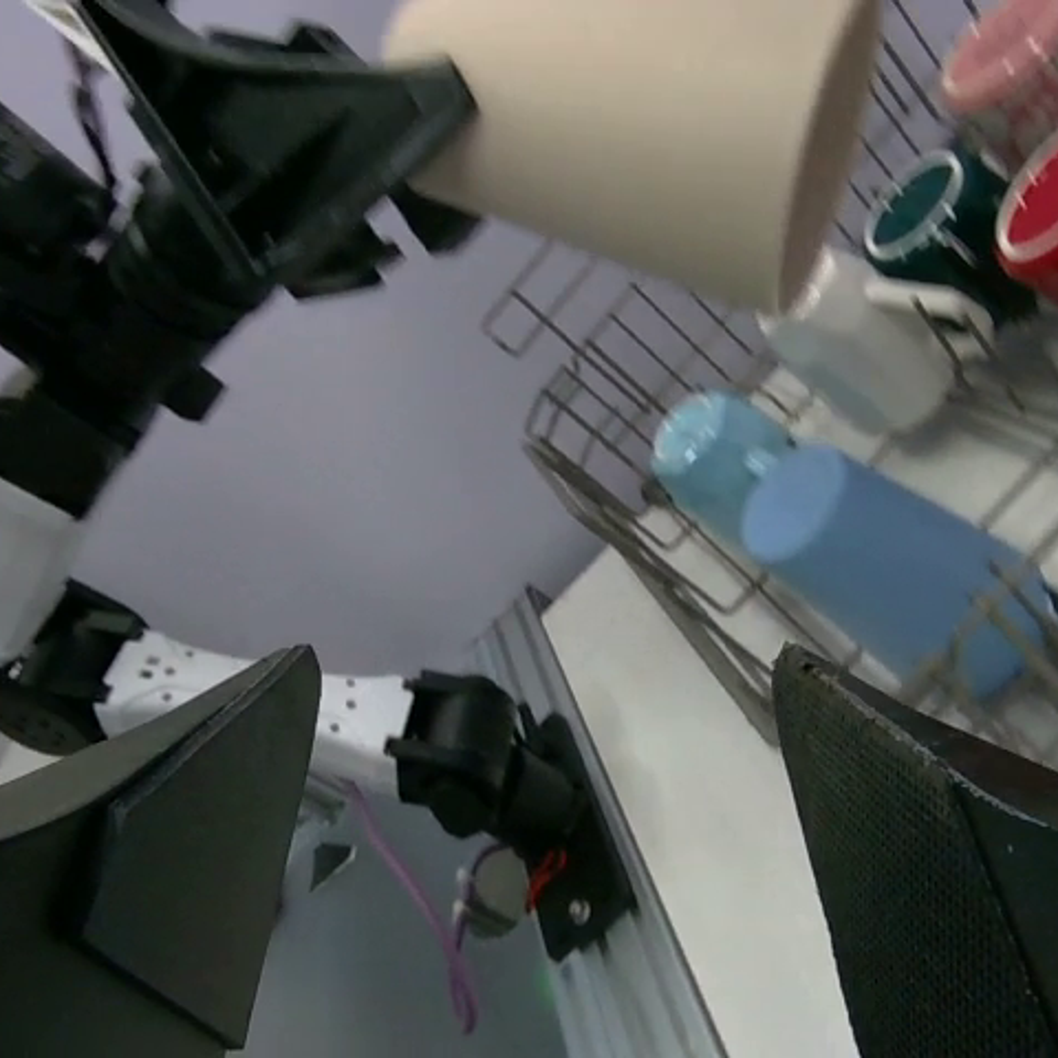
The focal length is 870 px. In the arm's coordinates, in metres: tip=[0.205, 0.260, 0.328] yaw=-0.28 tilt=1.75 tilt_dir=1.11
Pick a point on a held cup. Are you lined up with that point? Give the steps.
Held cup: at (653, 124)
Going straight down, the gripper lands: right of the picture
Gap right in the picture ≈ 0.063 m (measured parallel to the ground, though from here the point appears left of the landing spot)
Gap up in the picture ≈ 0.120 m
Picture right, in the arm's axes = (cos(yaw), sin(yaw)) = (cos(-0.28), sin(-0.28)) = (0.961, -0.276)
Picture up, in the arm's axes = (-sin(yaw), cos(yaw)) = (0.276, 0.961)
Move = gap right * picture right + gap up * picture up = 0.063 * (0.961, -0.276) + 0.120 * (0.276, 0.961) = (0.094, 0.098) m
New position = tip + move = (0.205, 0.260) + (0.094, 0.098) = (0.299, 0.358) m
Length of the move = sqrt(0.094^2 + 0.098^2) = 0.136 m
Lined up (within 0.02 m)? 0.136 >= 0.02, so no
